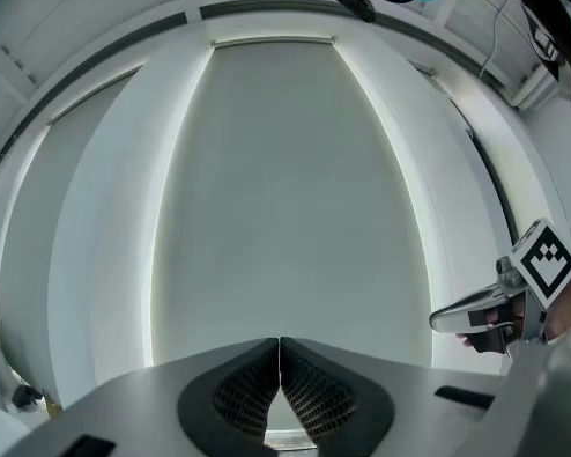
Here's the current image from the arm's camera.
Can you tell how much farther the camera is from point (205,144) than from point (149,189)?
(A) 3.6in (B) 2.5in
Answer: A
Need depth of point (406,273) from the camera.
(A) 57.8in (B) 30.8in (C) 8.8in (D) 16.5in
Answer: D
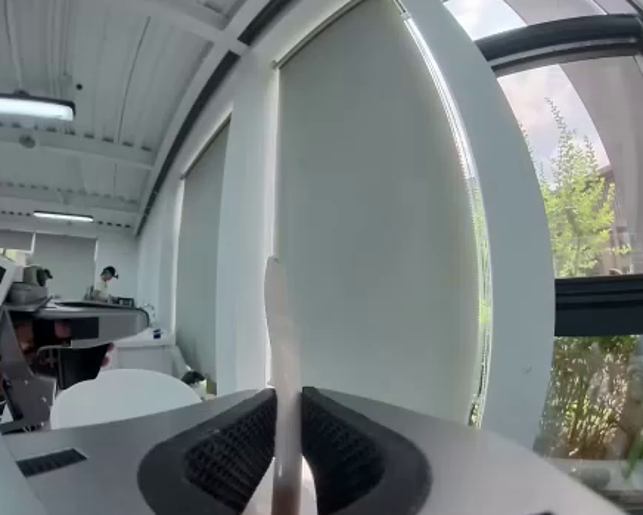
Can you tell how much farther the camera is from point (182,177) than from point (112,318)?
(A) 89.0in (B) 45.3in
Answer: A
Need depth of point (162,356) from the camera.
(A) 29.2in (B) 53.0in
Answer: B
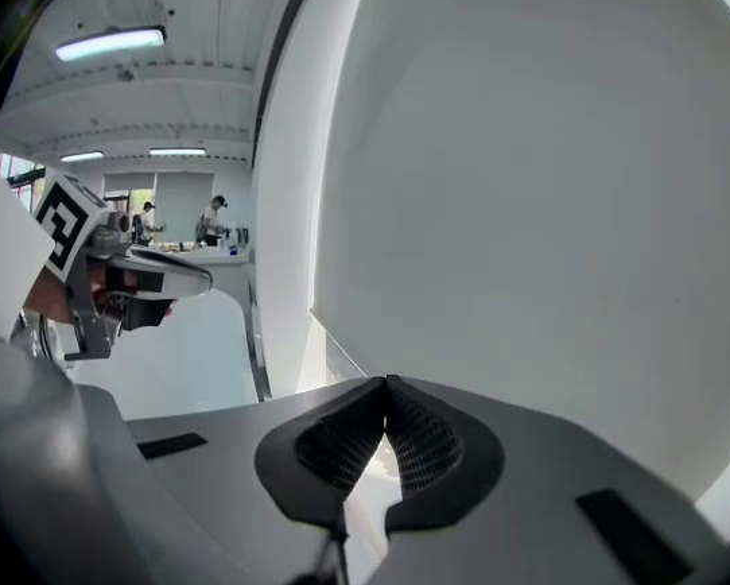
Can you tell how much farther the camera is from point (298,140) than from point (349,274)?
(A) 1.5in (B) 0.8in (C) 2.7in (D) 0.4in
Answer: C
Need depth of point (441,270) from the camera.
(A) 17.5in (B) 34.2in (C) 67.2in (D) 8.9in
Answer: D
